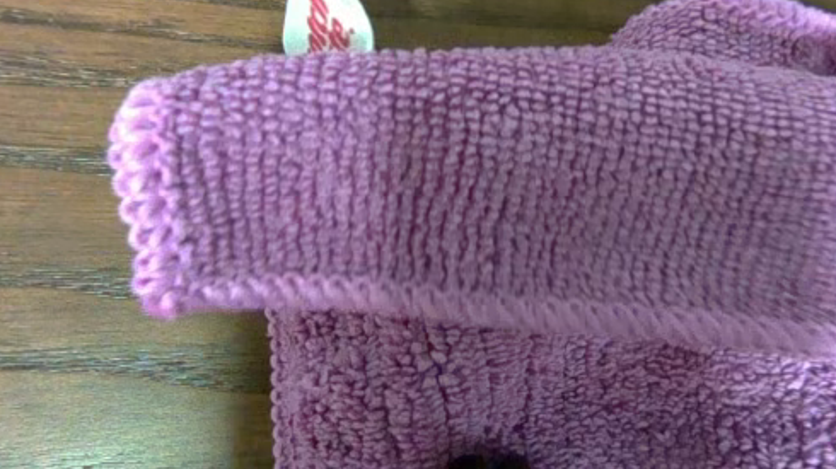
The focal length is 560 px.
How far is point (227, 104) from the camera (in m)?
0.067
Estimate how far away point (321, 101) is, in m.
0.068
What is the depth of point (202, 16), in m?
0.082
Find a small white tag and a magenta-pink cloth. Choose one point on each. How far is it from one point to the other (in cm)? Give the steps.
Small white tag: pixel (326, 26), depth ≈ 8.3 cm
Magenta-pink cloth: pixel (630, 260), depth ≈ 7.8 cm
Difference across the image ≈ 5.7 cm
Depth difference = 8.3 - 7.8 = 0.5 cm
Distance = sqrt(difference across the image^2 + depth difference^2) = sqrt(5.7^2 + 0.5^2) = 5.7 cm
